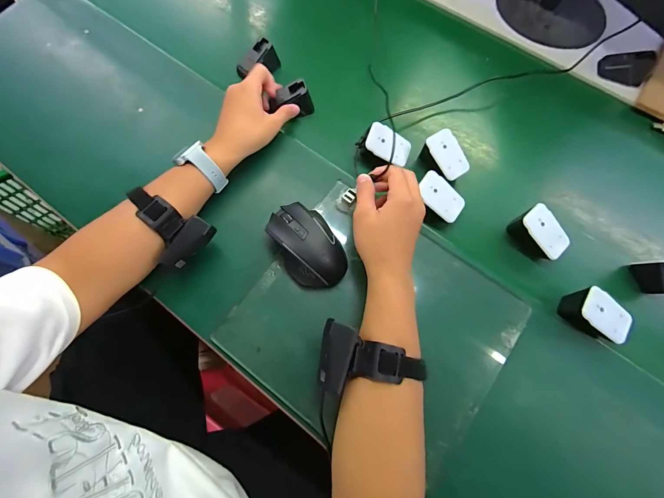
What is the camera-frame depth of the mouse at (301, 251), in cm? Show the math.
Edge pixels: (280, 207), (334, 286)
Physical size parallel to the image plane ≈ 12.2 cm
Size in pixels = √((334 - 280)² + (286 - 207)²) = 96 px
Focal length ≈ 330 px
Distance from the camera = focal length · physical size / size in pixels = 330 · 12.2 / 96 = 41.9 cm
